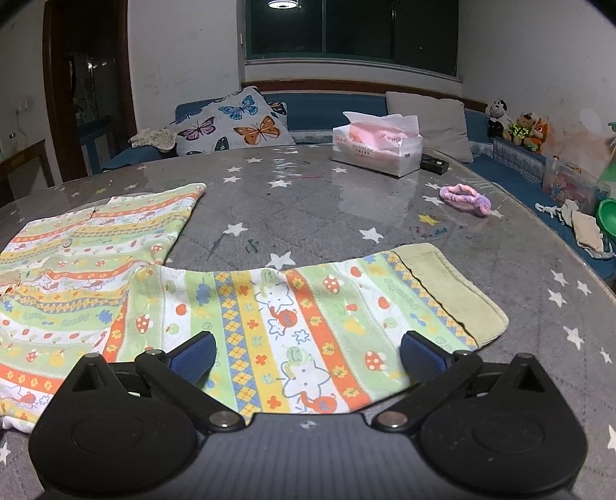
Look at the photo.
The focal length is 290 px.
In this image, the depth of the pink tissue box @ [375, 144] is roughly 373 mm.
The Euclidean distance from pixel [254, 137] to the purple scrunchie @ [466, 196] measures 1315 mm.
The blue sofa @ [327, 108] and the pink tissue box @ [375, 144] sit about 1495 mm from each other.
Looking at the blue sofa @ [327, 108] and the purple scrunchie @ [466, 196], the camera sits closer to the purple scrunchie.
